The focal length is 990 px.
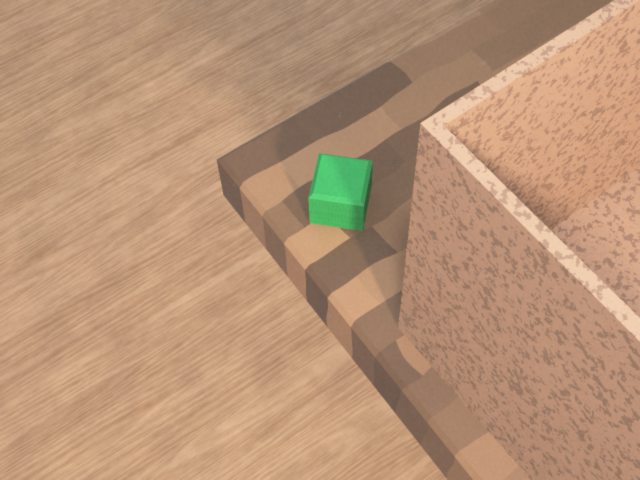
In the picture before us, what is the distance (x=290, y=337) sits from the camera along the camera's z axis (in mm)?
1300

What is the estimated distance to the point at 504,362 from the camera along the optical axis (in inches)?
11.39

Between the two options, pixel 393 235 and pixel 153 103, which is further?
pixel 153 103

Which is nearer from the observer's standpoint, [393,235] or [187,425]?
[393,235]

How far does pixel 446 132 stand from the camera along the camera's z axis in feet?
0.815

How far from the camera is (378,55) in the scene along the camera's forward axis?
1.538 m

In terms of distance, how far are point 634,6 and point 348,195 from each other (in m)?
0.125

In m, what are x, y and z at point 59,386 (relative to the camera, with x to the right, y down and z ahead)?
(-0.333, 0.187, 1.272)

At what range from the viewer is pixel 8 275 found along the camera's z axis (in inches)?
53.36

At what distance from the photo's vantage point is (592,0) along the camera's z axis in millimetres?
430

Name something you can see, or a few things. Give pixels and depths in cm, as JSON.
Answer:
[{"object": "block", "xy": [340, 191], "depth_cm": 35.9}]

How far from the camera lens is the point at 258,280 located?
1343mm

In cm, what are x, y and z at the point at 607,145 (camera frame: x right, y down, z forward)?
(9.8, -3.2, 34.0)

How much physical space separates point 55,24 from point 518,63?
1439 mm

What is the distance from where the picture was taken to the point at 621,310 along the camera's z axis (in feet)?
0.730

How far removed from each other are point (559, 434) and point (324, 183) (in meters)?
0.127

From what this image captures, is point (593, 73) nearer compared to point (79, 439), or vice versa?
point (593, 73)

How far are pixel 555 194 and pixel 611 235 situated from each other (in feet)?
0.127
